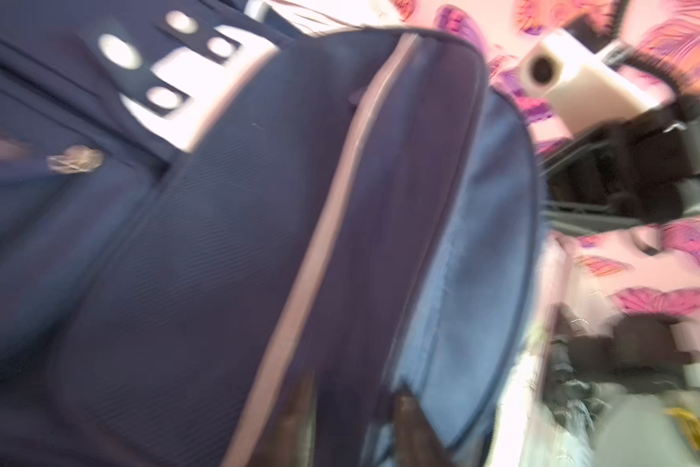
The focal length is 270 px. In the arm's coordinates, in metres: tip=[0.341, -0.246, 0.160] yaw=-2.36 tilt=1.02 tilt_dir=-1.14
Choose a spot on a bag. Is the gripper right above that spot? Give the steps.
Bag: pixel (268, 169)
Spot straight below the gripper: (348, 390)
Gap right in the image ≈ -0.032 m
Gap up in the image ≈ 0.101 m
Image right, in the arm's axes = (cos(yaw), sin(yaw)) = (cos(-2.36), sin(-2.36)) = (-0.710, -0.704)
Image up, in the arm's axes = (-sin(yaw), cos(yaw)) = (0.704, -0.710)
Move = gap right · image right + gap up · image up = -0.032 · (-0.710, -0.704) + 0.101 · (0.704, -0.710) = (0.094, -0.049) m
Goal = tip + move = (0.341, -0.246) + (0.094, -0.049) = (0.435, -0.295) m
Length of the move = √(0.094² + (-0.049)²) = 0.106 m
Lined up (within 0.02 m)? 0.106 ≥ 0.02, so no
